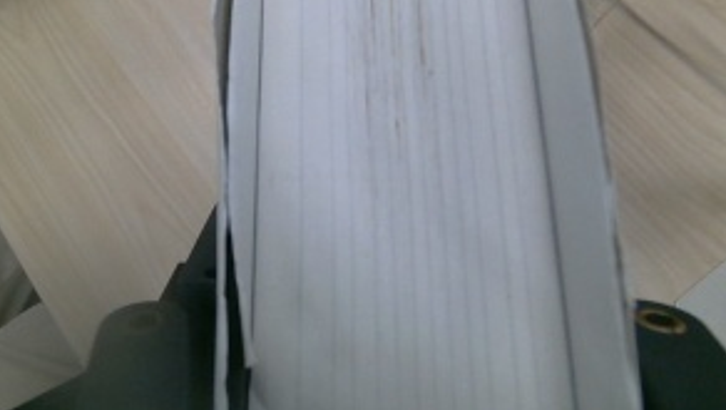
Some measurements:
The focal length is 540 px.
Operator: What's the depth of pixel column 647, row 137 in this frame (m)? Leave out the unit.
Robot: 0.311
Operator: Depth-wise, pixel column 28, row 185 or pixel column 540, row 291: which comes first?
Robot: pixel column 540, row 291
Operator: In this picture, how far from the camera is pixel column 137, row 125 (m)? Leave out the unit.
Robot: 0.307
Operator: How far is pixel column 399, row 369 from where the picture was taken (m)? Leave out the unit.
Robot: 0.070
Operator: From the camera's point of view, is pixel column 627, row 58 more than 0.5 m away? True or false?
Robot: False
Operator: What is the depth value of pixel column 694, row 369 (m)? Leave out the unit.
Robot: 0.067
Operator: Straight-line distance, pixel column 647, row 137 to pixel column 627, row 58 (m)? Leave out the unit.
Robot: 0.050
Operator: how far is pixel column 28, row 185 from pixel column 137, row 125 in real life
Use m. Leave out the unit.
Robot: 0.071
